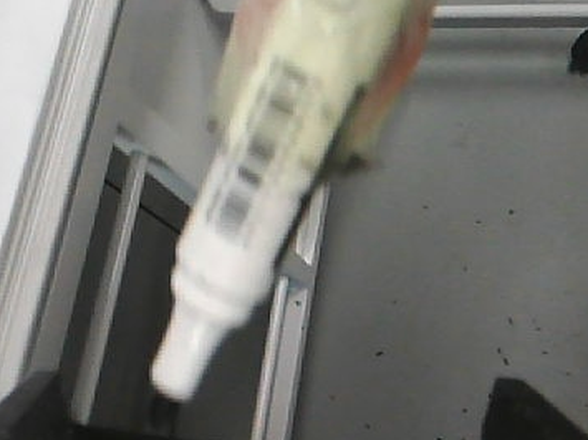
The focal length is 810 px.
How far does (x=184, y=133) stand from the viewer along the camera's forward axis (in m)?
0.465

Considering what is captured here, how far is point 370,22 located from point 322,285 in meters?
1.023

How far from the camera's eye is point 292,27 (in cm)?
10.3

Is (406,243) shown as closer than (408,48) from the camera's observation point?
No

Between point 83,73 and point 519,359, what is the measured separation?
82.2 centimetres

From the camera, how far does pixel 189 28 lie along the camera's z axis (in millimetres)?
471

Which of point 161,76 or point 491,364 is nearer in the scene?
point 161,76

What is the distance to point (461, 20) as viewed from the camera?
116.0 centimetres

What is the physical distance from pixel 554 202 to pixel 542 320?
0.510 ft

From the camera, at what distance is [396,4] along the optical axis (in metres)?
0.101

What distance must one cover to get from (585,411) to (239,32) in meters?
0.968

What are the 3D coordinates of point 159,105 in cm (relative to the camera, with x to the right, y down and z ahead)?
(-7.2, -6.2, 43.5)

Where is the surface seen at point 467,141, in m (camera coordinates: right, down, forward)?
(0.240, -0.109, 1.129)

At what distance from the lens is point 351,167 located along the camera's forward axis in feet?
0.392

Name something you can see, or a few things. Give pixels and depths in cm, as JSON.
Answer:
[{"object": "floor", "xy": [542, 219], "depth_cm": 106.4}]

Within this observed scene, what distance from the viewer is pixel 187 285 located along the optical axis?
0.113 m

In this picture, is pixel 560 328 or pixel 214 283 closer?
pixel 214 283

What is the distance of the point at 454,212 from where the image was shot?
1.100 metres
